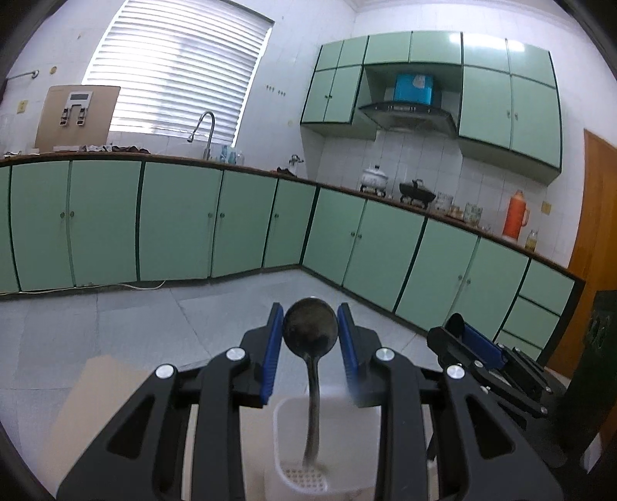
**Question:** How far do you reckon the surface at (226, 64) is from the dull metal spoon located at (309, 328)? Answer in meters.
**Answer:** 2.189

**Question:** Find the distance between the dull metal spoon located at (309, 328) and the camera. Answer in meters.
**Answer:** 0.112

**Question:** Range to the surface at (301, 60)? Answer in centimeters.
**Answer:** 186.3

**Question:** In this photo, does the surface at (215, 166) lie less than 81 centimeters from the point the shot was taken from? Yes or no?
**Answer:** no

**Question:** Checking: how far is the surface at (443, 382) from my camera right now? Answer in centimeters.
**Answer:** 6.1

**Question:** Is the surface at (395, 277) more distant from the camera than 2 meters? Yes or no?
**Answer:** no

